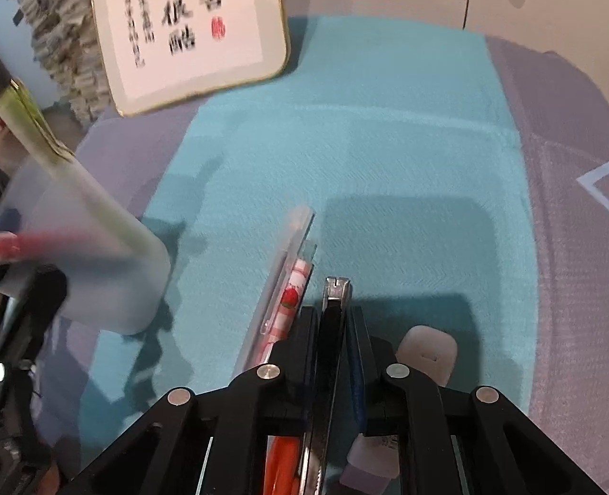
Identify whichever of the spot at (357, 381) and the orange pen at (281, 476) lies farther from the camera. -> The orange pen at (281, 476).
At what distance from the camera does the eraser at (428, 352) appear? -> 105 millimeters.
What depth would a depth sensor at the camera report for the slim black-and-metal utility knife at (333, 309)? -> 122 millimeters.
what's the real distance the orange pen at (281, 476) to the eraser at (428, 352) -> 87 millimeters.
